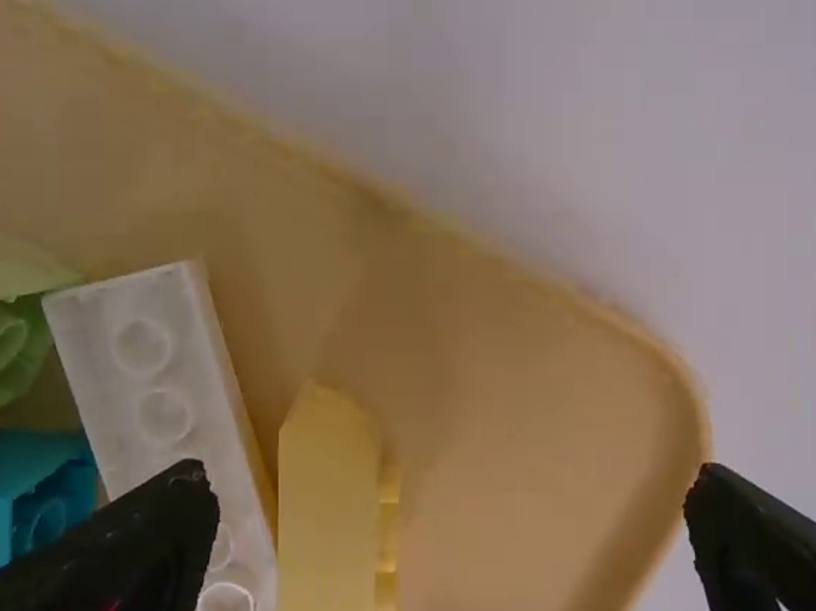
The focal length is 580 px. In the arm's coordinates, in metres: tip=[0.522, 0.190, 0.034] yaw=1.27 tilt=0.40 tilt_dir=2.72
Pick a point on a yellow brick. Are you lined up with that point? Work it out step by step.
Yellow brick: at (328, 518)
Going straight down, the gripper lands at: (438, 412)
Gap right in the image ≈ -0.022 m
Gap up in the image ≈ -0.012 m
Image right, in the arm's axes = (cos(yaw), sin(yaw)) = (cos(1.27), sin(1.27)) = (0.296, 0.955)
Image up, in the arm's axes = (-sin(yaw), cos(yaw)) = (-0.955, 0.296)
Move = gap right × image right + gap up × image up = -0.022 × (0.296, 0.955) + (-0.012) × (-0.955, 0.296) = (0.005, -0.025) m
Goal = tip + move = (0.522, 0.190) + (0.005, -0.025) = (0.527, 0.165) m
Distance to move = √(0.005² + (-0.025)²) = 0.025 m
Lined up (within 0.02 m)? 0.025 ≥ 0.02, so no
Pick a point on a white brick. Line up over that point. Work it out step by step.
White brick: at (170, 415)
Going straight down, the gripper lands at: (438, 412)
Gap right in the image ≈ -0.060 m
Gap up in the image ≈ 0.004 m
Image right, in the arm's axes = (cos(yaw), sin(yaw)) = (cos(1.27), sin(1.27)) = (0.296, 0.955)
Image up, in the arm's axes = (-sin(yaw), cos(yaw)) = (-0.955, 0.296)
Move = gap right × image right + gap up × image up = -0.060 × (0.296, 0.955) + 0.004 × (-0.955, 0.296) = (-0.022, -0.056) m
Goal = tip + move = (0.522, 0.190) + (-0.022, -0.056) = (0.500, 0.134) m
Distance to move = √((-0.022)² + (-0.056)²) = 0.060 m
Already lined up (within 0.02 m)? 0.060 ≥ 0.02, so no
